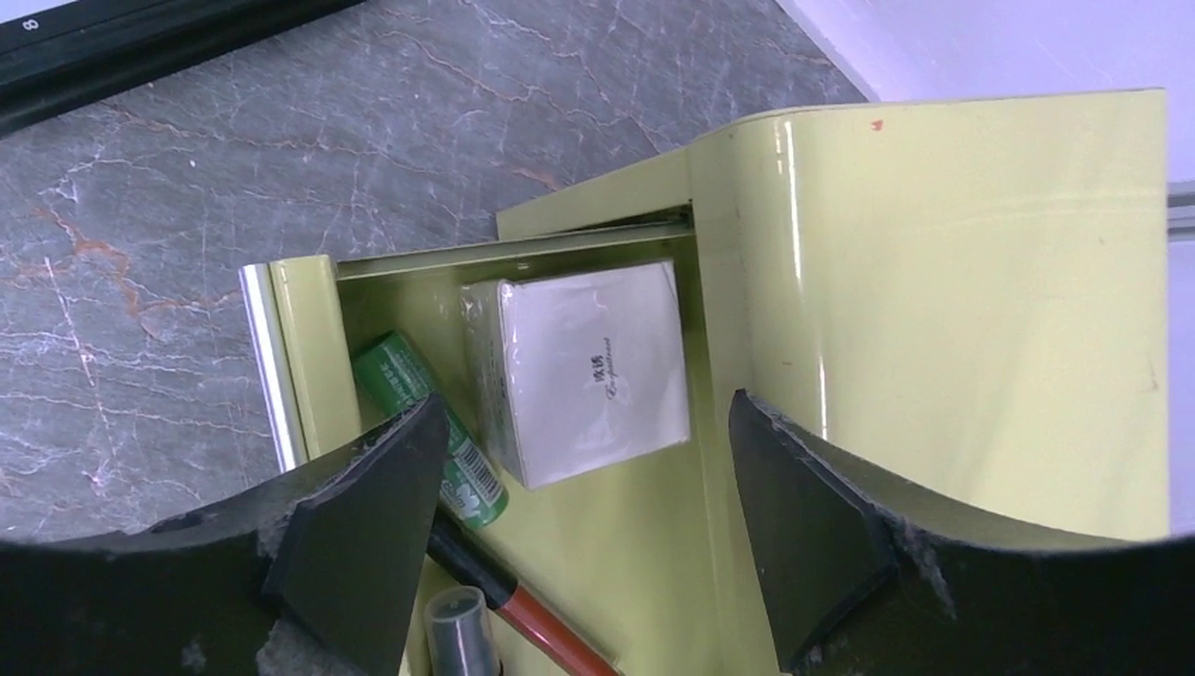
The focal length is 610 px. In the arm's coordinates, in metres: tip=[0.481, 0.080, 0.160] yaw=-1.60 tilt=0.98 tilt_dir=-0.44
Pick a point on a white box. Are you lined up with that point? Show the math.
White box: at (574, 337)
Where the gripper would land if it went straight down: (545, 399)
Error right in the image: about 0.008 m
Error up in the image: about 0.016 m
Image right, in the arm's axes = (cos(yaw), sin(yaw)) = (cos(-1.60), sin(-1.60)) = (-0.029, -1.000)
Image up, in the arm's axes = (-sin(yaw), cos(yaw)) = (1.000, -0.029)
Move = error right * image right + error up * image up = 0.008 * (-0.029, -1.000) + 0.016 * (1.000, -0.029) = (0.016, -0.008) m
New position = tip + move = (0.481, 0.080) + (0.016, -0.008) = (0.497, 0.072) m
Distance to move = sqrt(0.016^2 + (-0.008)^2) = 0.018 m
Lined up (within 0.02 m)? 0.018 < 0.02, so yes
